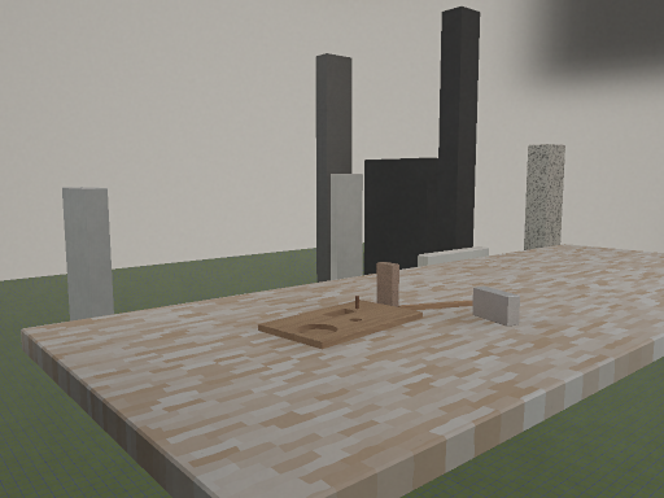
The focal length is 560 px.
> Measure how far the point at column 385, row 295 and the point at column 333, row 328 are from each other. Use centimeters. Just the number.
15.0
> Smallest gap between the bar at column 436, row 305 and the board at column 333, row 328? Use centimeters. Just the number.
1.0
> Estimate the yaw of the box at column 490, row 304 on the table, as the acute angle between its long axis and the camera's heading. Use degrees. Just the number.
25
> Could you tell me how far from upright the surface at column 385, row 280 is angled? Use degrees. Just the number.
0
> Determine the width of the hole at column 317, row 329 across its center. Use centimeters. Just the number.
5.0
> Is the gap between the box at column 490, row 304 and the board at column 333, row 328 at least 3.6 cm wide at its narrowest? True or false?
true
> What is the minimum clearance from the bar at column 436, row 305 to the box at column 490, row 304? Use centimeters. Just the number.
4.5
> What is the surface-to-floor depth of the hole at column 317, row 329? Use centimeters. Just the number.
0.7
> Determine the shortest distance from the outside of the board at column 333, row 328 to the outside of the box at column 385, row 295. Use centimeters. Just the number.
0.8
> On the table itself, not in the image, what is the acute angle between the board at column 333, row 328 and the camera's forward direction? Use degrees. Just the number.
44
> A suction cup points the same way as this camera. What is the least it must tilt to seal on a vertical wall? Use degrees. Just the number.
7
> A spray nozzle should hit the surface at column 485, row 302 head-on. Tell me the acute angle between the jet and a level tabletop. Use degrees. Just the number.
0
